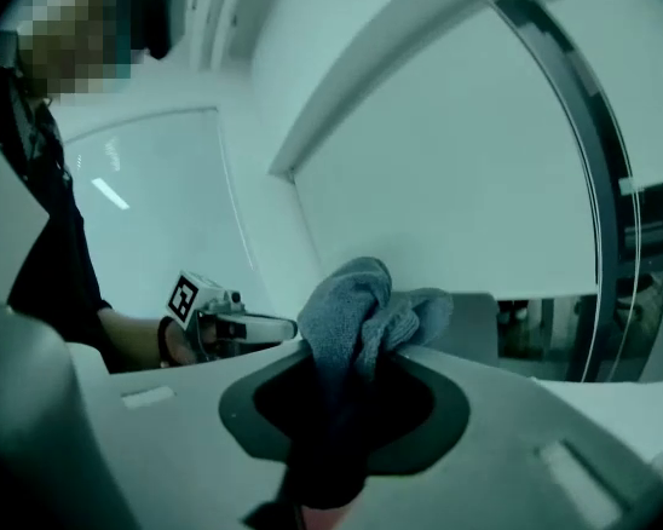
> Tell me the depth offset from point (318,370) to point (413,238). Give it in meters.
~0.497 meters
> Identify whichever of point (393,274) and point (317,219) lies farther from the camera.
Point (317,219)
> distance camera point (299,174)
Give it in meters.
~1.058 meters
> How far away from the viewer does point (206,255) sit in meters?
~0.937 meters
